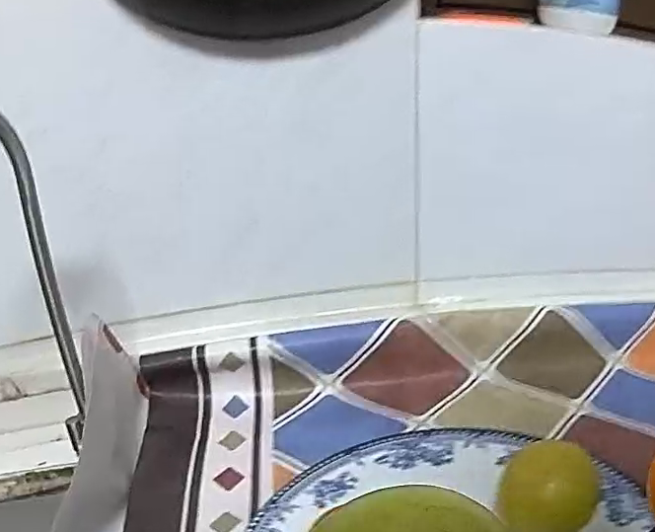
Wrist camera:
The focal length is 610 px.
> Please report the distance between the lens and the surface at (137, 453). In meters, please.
Approximately 0.354 m.
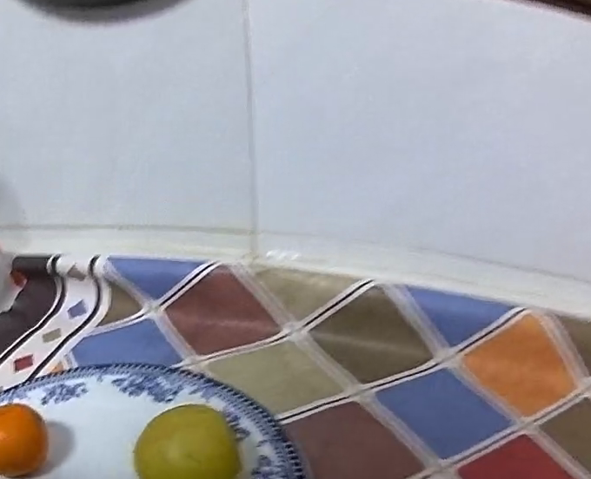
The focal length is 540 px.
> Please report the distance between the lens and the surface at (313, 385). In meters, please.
Approximately 0.326 m.
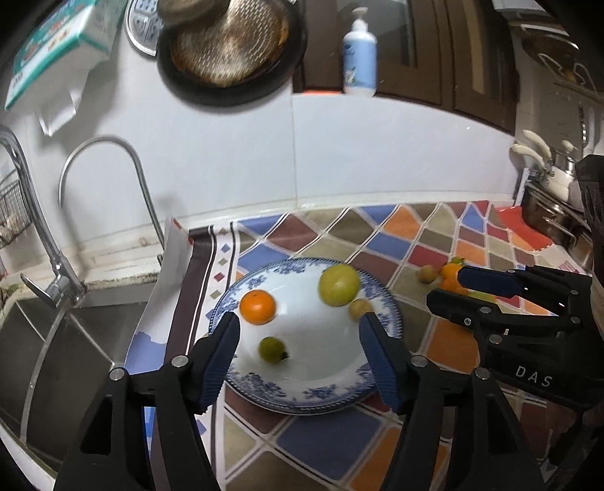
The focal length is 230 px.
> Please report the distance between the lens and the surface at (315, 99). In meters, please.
Approximately 0.312 m.
